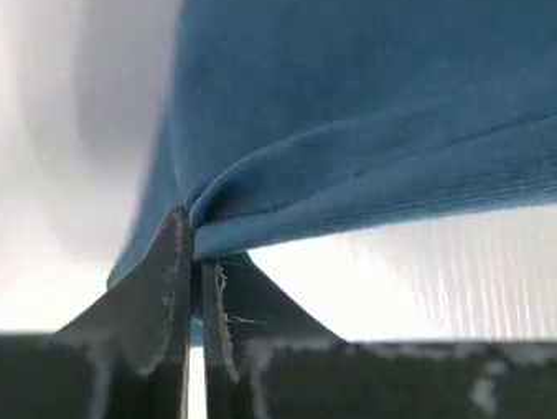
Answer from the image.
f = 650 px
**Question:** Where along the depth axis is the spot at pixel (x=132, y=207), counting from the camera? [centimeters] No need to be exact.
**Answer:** 22 cm

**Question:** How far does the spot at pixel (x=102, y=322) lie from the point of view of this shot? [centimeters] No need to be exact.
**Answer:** 9 cm

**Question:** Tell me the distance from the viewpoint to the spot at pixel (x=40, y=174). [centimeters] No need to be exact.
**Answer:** 21 cm

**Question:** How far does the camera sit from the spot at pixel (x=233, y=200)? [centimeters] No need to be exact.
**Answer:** 14 cm

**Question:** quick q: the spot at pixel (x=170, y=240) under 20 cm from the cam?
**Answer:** yes

